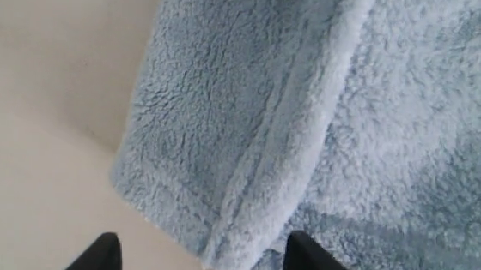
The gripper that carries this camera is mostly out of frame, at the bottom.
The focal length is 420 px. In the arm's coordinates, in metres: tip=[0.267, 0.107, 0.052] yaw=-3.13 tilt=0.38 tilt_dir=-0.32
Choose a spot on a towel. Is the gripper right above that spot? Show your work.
Towel: at (363, 140)
Where the gripper would land: (250, 198)
Offset right in the image: about 0.039 m
Offset up in the image: about 0.030 m
Image right, in the arm's axes = (cos(yaw), sin(yaw)) = (cos(-3.13), sin(-3.13)) = (-1.000, -0.012)
Image up, in the arm's axes = (-sin(yaw), cos(yaw)) = (0.012, -1.000)
Move = offset right * image right + offset up * image up = 0.039 * (-1.000, -0.012) + 0.030 * (0.012, -1.000) = (-0.039, -0.030) m
Target = tip + move = (0.267, 0.107) + (-0.039, -0.030) = (0.228, 0.077) m
Length of the move = sqrt((-0.039)^2 + (-0.030)^2) = 0.049 m
Lined up (within 0.02 m)? 0.049 >= 0.02, so no
